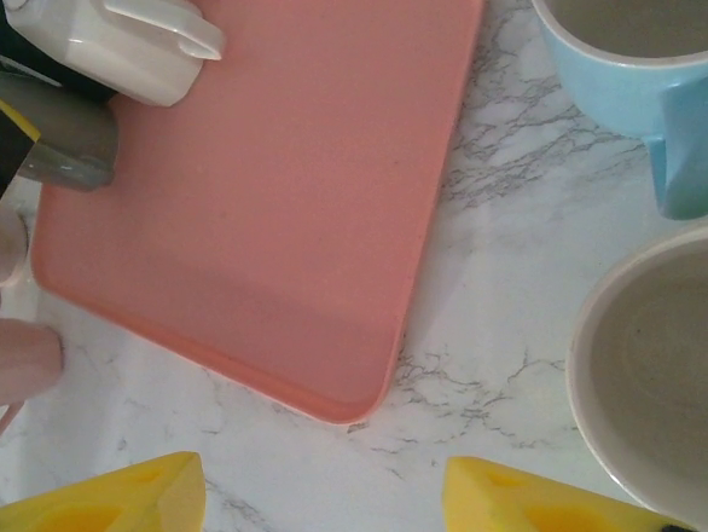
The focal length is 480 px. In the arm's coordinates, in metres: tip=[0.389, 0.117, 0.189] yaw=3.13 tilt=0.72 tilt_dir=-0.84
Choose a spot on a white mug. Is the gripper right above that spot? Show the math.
White mug: at (637, 369)
Spot straight below the gripper: (501, 388)
Gap right in the image ≈ 0.059 m
Gap up in the image ≈ 0.012 m
Image right, in the arm's axes = (cos(yaw), sin(yaw)) = (cos(3.13), sin(3.13)) = (-1.000, 0.012)
Image up, in the arm's axes = (-sin(yaw), cos(yaw)) = (-0.012, -1.000)
Move = gap right × image right + gap up × image up = 0.059 × (-1.000, 0.012) + 0.012 × (-0.012, -1.000) = (-0.059, -0.011) m
New position = tip + move = (0.389, 0.117) + (-0.059, -0.011) = (0.330, 0.106) m
Length of the move = √((-0.059)² + (-0.011)²) = 0.060 m
Lined up (within 0.02 m)? 0.060 ≥ 0.02, so no
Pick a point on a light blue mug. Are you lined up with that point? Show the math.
Light blue mug: at (639, 73)
Spot straight below the gripper: (501, 388)
Gap right in the image ≈ 0.059 m
Gap up in the image ≈ 0.100 m
Image right, in the arm's axes = (cos(yaw), sin(yaw)) = (cos(3.13), sin(3.13)) = (-1.000, 0.012)
Image up, in the arm's axes = (-sin(yaw), cos(yaw)) = (-0.012, -1.000)
Move = gap right × image right + gap up × image up = 0.059 × (-1.000, 0.012) + 0.100 × (-0.012, -1.000) = (-0.060, -0.099) m
New position = tip + move = (0.389, 0.117) + (-0.060, -0.099) = (0.329, 0.018) m
Length of the move = √((-0.060)² + (-0.099)²) = 0.116 m
Lined up (within 0.02 m)? 0.116 ≥ 0.02, so no
